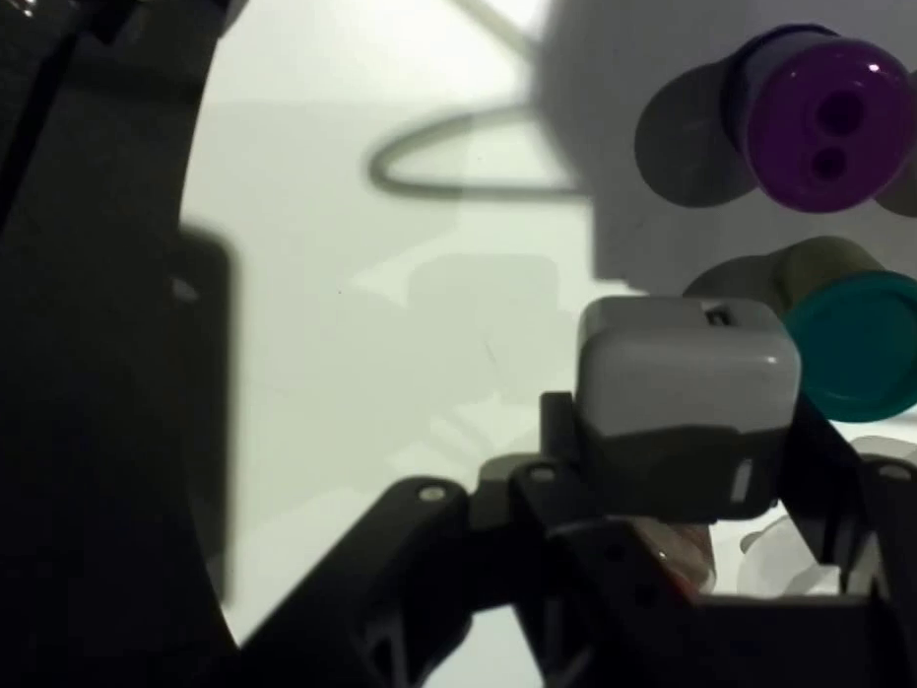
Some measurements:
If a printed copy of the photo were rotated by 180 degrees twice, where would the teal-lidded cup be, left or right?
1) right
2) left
1
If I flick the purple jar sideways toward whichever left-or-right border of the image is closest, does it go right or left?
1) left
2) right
2
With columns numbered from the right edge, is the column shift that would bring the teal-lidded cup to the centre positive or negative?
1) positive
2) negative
1
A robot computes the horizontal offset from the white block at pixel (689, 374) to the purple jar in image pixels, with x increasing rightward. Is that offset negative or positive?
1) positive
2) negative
1
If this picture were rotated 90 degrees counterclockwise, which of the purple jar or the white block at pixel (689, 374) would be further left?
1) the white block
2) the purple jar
2
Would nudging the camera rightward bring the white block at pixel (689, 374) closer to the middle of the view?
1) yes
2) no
1
